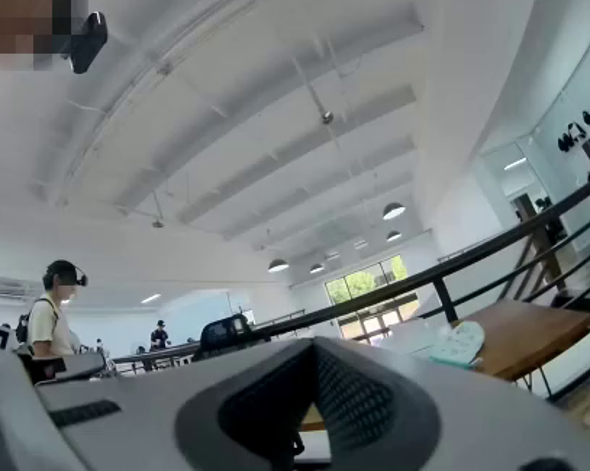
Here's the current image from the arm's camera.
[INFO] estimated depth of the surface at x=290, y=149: 13 ft
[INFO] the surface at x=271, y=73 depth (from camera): 8 ft
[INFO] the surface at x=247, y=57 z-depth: 7 ft
